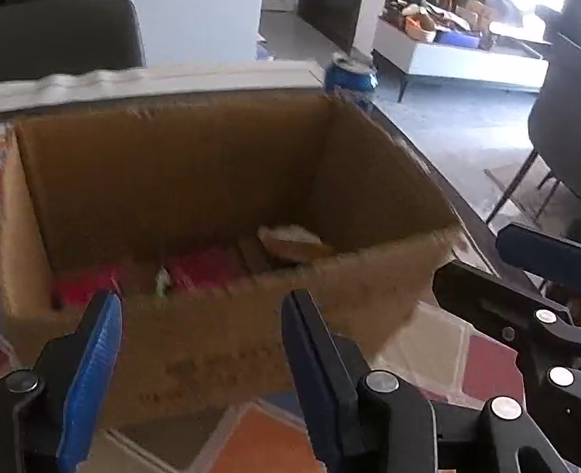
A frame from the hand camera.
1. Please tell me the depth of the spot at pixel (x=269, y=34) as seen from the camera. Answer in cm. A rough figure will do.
288 cm
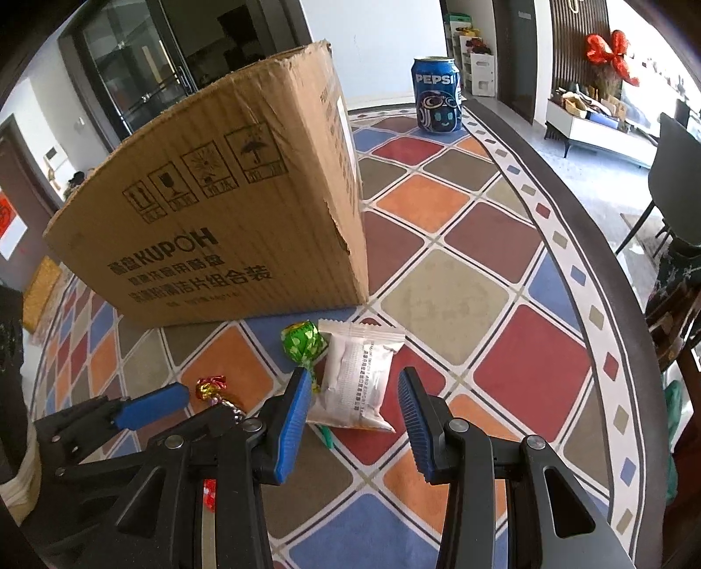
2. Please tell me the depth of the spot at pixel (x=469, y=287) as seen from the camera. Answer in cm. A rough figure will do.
17 cm
